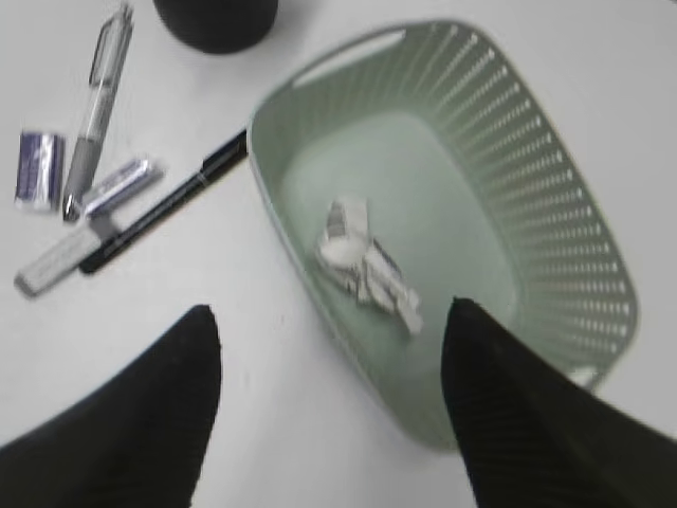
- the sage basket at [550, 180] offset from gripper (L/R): right 12 centimetres
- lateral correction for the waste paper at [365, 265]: right
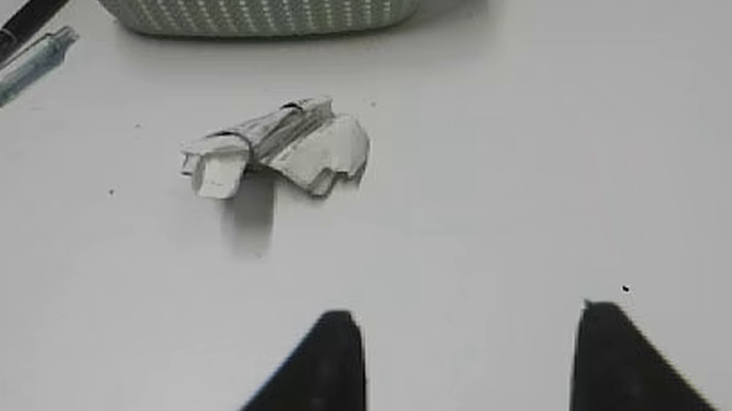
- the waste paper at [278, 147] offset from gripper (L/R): left 9 centimetres
